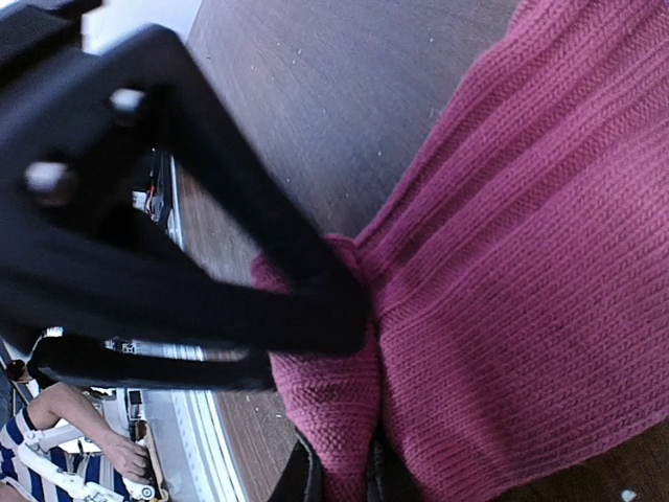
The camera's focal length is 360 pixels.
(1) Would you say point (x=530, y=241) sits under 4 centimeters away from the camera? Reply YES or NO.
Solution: NO
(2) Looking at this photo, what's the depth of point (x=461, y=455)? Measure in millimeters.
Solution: Maybe 63 millimeters.
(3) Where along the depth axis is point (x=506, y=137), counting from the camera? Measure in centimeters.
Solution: 6.2 centimeters.
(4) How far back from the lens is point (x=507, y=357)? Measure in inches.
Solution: It's 2.4 inches away.
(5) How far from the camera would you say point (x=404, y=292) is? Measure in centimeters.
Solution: 8.2 centimeters, roughly.
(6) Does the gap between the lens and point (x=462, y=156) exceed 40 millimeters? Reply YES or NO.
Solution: YES
